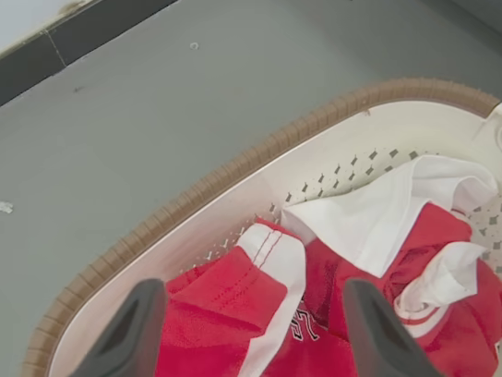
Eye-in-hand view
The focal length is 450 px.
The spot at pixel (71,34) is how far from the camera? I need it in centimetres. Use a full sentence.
The camera sees the spot at pixel (71,34) at a depth of 48.7 centimetres.
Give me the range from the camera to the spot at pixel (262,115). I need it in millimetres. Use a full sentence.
The camera is separated from the spot at pixel (262,115) by 460 millimetres.
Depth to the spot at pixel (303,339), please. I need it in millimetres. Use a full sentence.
The z-distance from the camera to the spot at pixel (303,339) is 278 millimetres.
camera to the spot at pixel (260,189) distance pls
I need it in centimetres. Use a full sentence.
Measured from the camera, the spot at pixel (260,189) is 26.0 centimetres away.
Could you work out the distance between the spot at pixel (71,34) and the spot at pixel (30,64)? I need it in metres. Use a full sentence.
Measured point to point, the spot at pixel (71,34) and the spot at pixel (30,64) are 0.051 metres apart.
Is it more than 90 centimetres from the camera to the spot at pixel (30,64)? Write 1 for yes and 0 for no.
0
